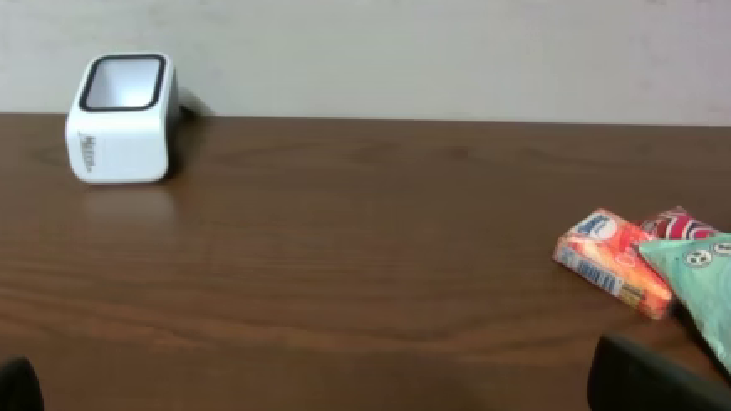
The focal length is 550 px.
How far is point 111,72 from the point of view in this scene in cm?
48.1

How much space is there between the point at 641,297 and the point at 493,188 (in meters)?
0.157

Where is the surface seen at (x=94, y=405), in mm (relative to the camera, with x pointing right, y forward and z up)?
(-144, 275, -106)

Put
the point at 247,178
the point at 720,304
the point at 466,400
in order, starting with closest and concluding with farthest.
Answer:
the point at 466,400
the point at 720,304
the point at 247,178

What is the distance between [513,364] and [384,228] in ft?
0.479

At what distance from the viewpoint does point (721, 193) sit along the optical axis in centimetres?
49.3

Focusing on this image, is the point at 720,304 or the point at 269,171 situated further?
the point at 269,171

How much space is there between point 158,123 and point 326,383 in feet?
0.883

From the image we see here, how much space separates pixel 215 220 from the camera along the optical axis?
42.7 centimetres

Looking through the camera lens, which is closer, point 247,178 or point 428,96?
point 247,178

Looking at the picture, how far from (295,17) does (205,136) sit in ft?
0.504

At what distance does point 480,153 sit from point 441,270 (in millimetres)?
190

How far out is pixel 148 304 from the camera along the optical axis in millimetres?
341

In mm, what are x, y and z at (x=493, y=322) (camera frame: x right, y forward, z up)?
(78, 348, -72)

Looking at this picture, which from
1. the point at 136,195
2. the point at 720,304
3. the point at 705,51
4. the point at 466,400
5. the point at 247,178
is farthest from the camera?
the point at 705,51

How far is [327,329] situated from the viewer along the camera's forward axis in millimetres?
334

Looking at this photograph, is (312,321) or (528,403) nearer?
(528,403)

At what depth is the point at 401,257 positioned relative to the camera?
39.9 centimetres

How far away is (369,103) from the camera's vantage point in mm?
590

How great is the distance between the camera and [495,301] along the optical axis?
14.35 inches

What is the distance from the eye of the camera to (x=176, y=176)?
48.3 centimetres

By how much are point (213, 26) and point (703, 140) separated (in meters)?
0.509

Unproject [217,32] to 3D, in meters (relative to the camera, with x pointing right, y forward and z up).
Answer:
(-0.154, 0.549, 0.180)
